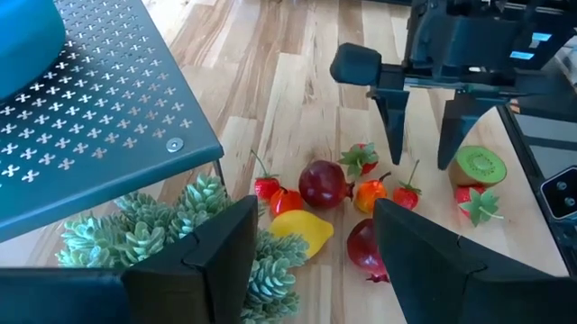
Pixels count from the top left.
From where the camera stands, is point (249, 64) or point (188, 127) closer? Answer: Point (188, 127)
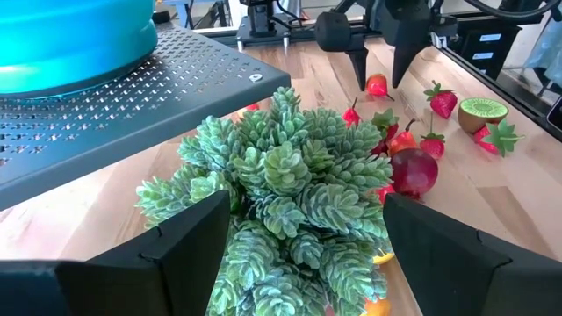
From where the camera stands, is point (522, 185) or point (301, 53) closer? Answer: Point (522, 185)
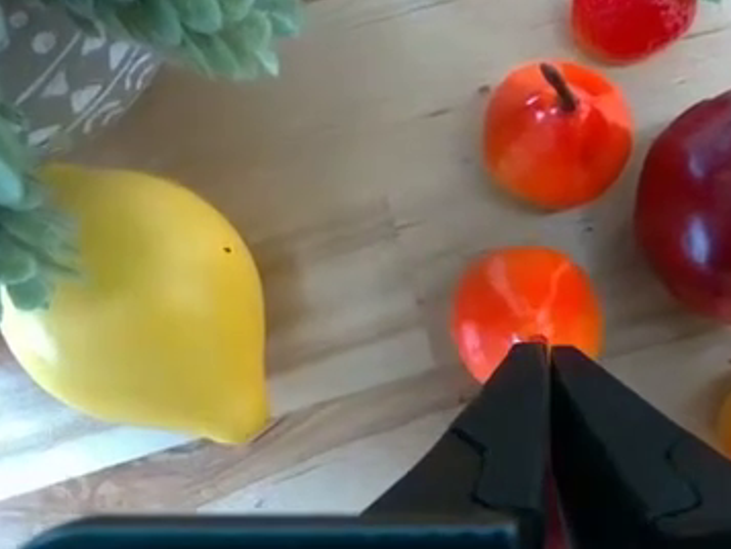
From where the camera stands, is point (555, 390) or point (359, 146) closer? Answer: Point (555, 390)
